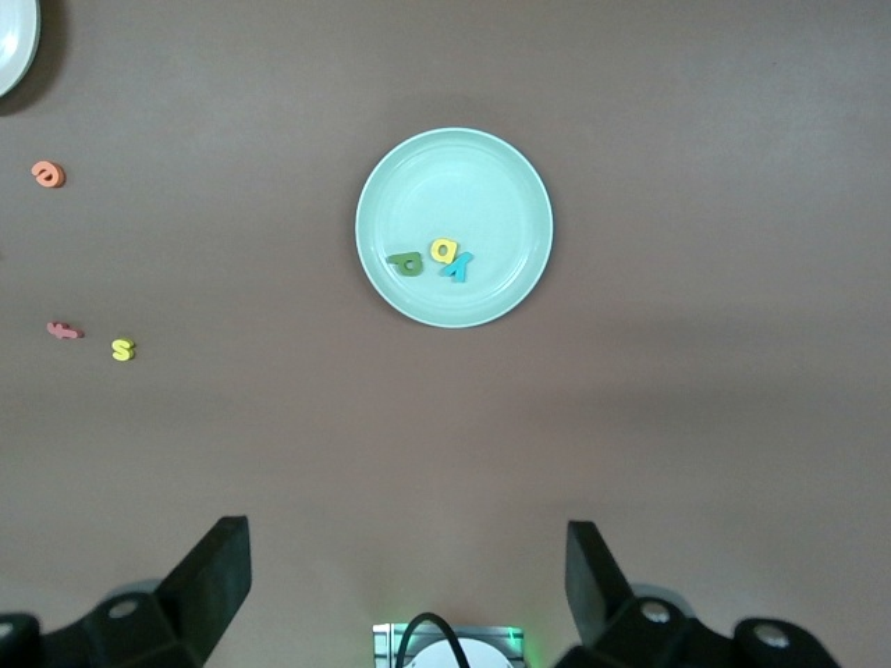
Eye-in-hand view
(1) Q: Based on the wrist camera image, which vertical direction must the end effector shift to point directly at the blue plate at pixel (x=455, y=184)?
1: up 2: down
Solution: 1
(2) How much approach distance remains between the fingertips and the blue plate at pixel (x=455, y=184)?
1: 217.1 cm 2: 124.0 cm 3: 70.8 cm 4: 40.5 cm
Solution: 4
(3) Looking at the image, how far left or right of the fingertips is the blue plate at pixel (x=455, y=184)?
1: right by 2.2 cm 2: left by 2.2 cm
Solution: 1
